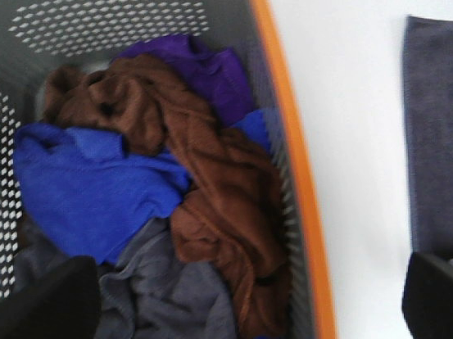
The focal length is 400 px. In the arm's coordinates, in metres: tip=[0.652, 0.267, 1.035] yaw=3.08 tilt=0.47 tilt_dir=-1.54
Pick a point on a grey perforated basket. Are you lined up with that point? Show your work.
Grey perforated basket: at (43, 34)
Where the gripper would land: (258, 241)
Gap right in the image ≈ -0.196 m
Gap up in the image ≈ 0.181 m
Image right, in the arm's axes = (cos(yaw), sin(yaw)) = (cos(3.08), sin(3.08)) = (-0.998, 0.062)
Image up, in the arm's axes = (-sin(yaw), cos(yaw)) = (-0.062, -0.998)
Move = gap right × image right + gap up × image up = -0.196 × (-0.998, 0.062) + 0.181 × (-0.062, -0.998) = (0.184, -0.193) m
New position = tip + move = (0.652, 0.267) + (0.184, -0.193) = (0.836, 0.074) m
Distance to move = √(0.184² + (-0.193)²) = 0.267 m
Lined up (within 0.02 m)? 0.267 ≥ 0.02, so no
